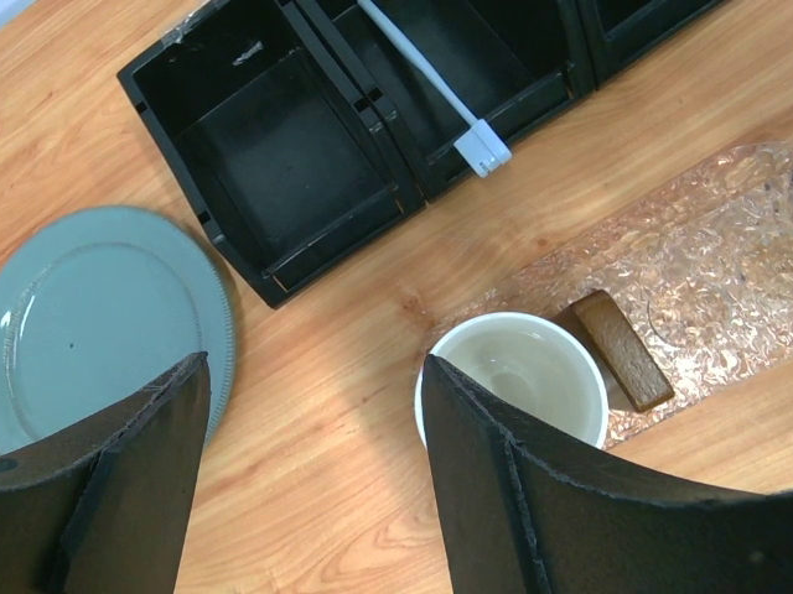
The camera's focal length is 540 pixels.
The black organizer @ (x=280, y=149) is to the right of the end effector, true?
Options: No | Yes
No
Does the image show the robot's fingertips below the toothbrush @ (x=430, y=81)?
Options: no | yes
yes
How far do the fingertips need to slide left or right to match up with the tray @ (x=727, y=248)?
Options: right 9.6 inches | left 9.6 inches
right 9.6 inches
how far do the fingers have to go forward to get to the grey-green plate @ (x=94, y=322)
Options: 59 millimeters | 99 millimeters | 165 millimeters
165 millimeters
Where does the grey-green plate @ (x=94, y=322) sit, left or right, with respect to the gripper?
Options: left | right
left
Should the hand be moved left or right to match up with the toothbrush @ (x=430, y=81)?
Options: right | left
right
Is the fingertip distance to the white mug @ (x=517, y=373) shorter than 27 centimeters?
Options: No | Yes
Yes
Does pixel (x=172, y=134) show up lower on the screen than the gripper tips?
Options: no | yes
no
